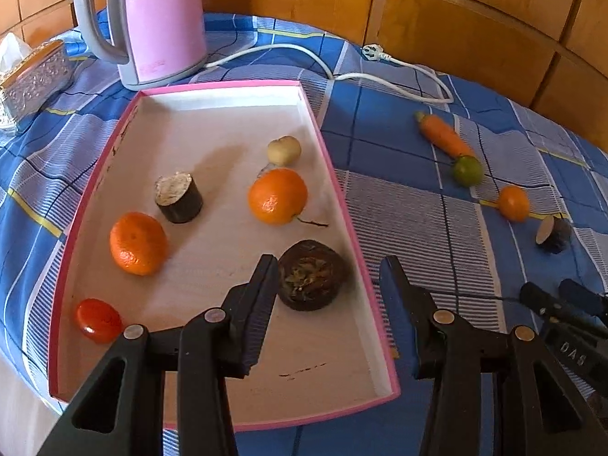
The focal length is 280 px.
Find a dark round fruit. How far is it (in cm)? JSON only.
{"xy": [314, 281], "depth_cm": 14.9}
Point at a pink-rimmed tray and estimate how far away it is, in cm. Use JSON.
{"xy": [325, 163], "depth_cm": 20.8}
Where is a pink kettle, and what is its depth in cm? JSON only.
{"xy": [156, 6], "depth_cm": 24.2}
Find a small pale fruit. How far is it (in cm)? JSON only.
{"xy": [285, 150], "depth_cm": 22.6}
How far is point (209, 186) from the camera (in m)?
0.211
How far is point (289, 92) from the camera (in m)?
0.290
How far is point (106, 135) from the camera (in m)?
0.241
